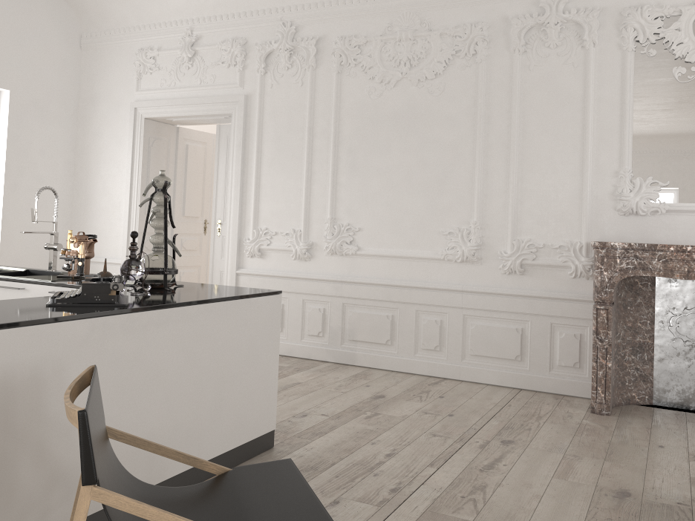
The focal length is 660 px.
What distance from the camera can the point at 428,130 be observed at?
19.0 ft

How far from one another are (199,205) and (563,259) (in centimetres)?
466

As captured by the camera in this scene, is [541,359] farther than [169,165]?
No

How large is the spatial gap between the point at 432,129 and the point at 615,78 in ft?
5.14

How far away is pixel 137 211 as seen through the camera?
7.34 m

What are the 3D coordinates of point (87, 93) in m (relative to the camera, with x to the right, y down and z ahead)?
(-3.08, -1.98, 7.68)

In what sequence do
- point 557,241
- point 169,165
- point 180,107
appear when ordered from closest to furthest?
point 557,241 → point 180,107 → point 169,165

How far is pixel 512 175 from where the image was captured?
5.44m

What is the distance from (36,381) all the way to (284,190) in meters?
4.28

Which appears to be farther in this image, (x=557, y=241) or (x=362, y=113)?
(x=362, y=113)

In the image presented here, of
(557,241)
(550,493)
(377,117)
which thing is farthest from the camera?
(377,117)

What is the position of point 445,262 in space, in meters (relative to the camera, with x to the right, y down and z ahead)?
(0.85, 0.01, 5.75)

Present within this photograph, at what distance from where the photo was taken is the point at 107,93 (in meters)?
7.54

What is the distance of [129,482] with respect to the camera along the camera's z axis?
2165mm

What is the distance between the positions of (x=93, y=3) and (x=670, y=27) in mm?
6057

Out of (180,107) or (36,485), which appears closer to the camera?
(36,485)

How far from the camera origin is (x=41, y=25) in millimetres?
7205

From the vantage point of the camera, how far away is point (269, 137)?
655 cm

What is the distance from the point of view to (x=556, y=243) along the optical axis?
533 centimetres

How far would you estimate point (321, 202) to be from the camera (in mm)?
6294

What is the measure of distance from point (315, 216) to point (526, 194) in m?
2.02

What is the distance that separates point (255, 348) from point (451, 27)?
3.54 metres

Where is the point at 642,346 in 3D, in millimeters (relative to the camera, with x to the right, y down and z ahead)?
(2283, 666, 5111)
